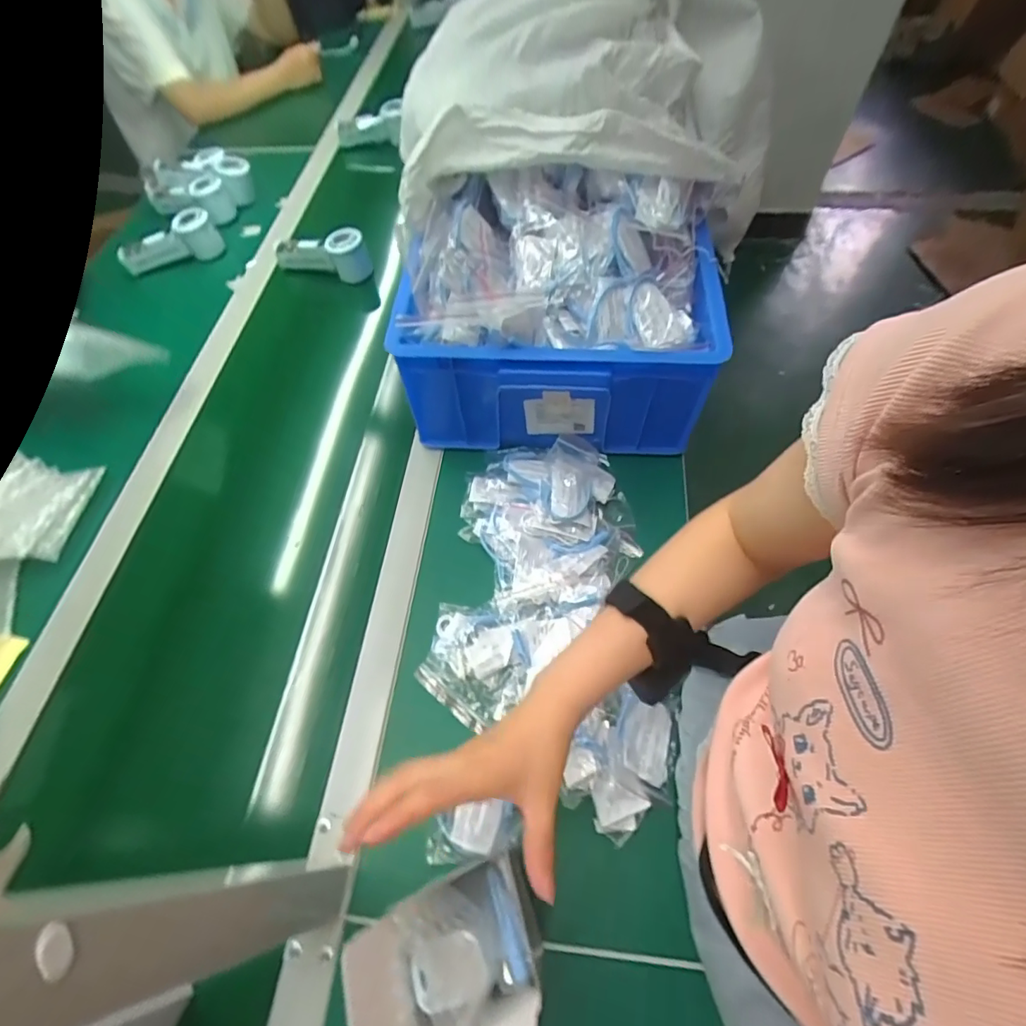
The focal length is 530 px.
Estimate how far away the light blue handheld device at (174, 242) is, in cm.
85.1
